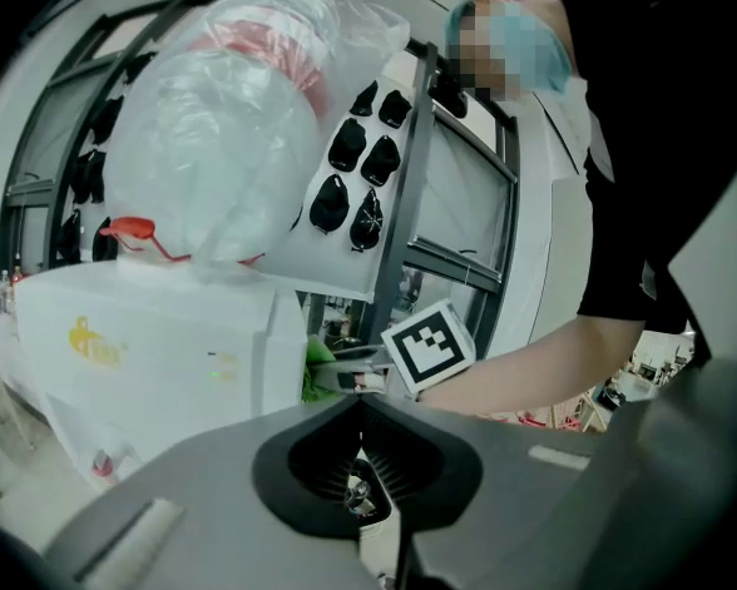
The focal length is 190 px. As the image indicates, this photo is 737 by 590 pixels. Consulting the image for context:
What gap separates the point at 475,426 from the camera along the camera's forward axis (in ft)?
0.207

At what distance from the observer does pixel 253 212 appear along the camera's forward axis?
156 mm

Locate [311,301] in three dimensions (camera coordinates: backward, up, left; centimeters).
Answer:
(-86.1, -2.9, 26.7)

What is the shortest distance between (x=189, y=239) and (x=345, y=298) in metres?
0.768

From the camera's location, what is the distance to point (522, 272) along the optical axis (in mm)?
1060

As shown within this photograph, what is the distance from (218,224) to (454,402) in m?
0.284

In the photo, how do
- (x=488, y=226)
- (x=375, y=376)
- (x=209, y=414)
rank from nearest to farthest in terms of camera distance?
(x=209, y=414)
(x=375, y=376)
(x=488, y=226)

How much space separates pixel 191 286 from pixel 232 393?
9.2 centimetres

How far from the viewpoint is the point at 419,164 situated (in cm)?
75.7

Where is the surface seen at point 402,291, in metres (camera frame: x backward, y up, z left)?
(-0.969, 0.020, -0.178)

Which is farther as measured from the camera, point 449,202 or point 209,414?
point 449,202

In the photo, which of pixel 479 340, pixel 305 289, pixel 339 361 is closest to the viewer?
pixel 339 361

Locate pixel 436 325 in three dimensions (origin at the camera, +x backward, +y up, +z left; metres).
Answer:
(-0.163, -0.027, -0.061)

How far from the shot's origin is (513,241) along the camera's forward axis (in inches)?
43.93

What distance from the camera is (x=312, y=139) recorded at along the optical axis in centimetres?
18.6

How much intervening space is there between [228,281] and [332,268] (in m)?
0.631

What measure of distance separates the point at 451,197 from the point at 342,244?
63.9 centimetres

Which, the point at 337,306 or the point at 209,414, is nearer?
the point at 209,414

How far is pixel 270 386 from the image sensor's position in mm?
106

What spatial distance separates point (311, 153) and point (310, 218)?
556mm

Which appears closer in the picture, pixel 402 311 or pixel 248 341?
pixel 248 341

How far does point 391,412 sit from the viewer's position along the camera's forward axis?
81 mm

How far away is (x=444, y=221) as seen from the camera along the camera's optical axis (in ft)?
2.962
